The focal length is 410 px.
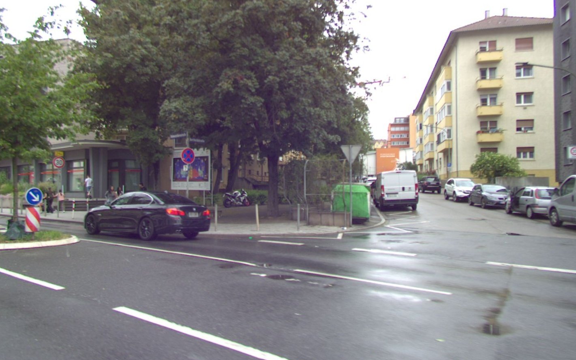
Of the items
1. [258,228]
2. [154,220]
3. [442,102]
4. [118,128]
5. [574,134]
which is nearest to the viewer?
[154,220]

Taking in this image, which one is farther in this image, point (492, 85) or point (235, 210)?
point (492, 85)

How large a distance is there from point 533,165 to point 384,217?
33447 mm

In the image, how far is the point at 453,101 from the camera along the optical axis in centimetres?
5077

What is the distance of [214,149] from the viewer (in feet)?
56.0

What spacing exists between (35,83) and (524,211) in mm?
19868

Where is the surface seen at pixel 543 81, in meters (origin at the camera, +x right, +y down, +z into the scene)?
(27.87, -10.48, 45.24)

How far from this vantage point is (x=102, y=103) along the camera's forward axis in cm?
1798

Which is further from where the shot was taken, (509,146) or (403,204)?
(509,146)

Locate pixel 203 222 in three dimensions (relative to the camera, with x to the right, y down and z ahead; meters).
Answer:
(-2.40, 1.17, 11.44)

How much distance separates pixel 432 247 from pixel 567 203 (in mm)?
8193

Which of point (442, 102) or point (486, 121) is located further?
point (442, 102)

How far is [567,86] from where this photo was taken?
1259 inches

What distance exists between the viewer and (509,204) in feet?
68.1

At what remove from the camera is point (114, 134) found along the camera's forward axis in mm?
22663

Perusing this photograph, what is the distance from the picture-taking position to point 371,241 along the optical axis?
15.8 meters

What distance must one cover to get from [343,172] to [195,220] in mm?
6016

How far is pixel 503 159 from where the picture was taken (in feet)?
128

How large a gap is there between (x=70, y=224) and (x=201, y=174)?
21.2 feet

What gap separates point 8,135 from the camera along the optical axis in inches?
384

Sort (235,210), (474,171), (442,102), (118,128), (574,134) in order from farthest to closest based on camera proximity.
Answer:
1. (442,102)
2. (474,171)
3. (574,134)
4. (235,210)
5. (118,128)

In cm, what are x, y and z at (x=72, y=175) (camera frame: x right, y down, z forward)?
(-1841, -38, 3385)

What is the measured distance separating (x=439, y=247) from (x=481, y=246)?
1.43 meters
